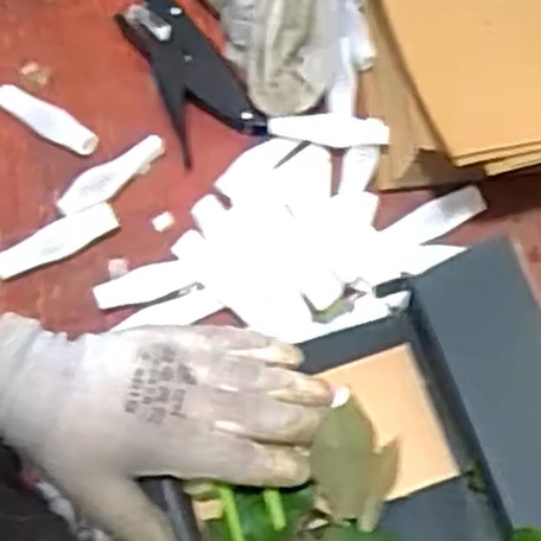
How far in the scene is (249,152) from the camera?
2.287 ft

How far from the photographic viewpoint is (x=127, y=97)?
2.406 feet

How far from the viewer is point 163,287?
0.661 meters

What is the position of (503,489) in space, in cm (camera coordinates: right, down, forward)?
(11.6, 10.9, 44.0)

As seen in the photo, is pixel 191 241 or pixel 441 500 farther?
pixel 191 241

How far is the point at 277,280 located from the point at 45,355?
0.230 m

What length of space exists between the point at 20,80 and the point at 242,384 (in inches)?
16.13

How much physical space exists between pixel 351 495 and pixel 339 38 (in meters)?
0.404

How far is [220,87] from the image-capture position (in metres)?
0.717

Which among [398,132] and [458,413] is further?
[398,132]

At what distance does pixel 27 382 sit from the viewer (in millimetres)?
444

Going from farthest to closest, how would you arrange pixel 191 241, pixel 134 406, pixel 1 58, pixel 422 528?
1. pixel 1 58
2. pixel 191 241
3. pixel 422 528
4. pixel 134 406

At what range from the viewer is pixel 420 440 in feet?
1.613

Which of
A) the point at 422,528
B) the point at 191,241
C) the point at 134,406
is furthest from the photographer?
the point at 191,241

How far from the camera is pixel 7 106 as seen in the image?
737 millimetres

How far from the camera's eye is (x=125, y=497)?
1.458 ft

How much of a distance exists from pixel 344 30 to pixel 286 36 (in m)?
0.051

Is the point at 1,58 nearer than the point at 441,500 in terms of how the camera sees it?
No

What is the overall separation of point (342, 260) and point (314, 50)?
0.180 metres

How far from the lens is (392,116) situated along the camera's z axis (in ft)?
2.402

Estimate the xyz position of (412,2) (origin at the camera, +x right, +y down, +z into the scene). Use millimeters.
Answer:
(115, -218, 725)

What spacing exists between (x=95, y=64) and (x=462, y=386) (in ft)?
1.456

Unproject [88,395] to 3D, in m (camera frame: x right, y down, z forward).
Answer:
(-0.087, 0.060, 0.441)
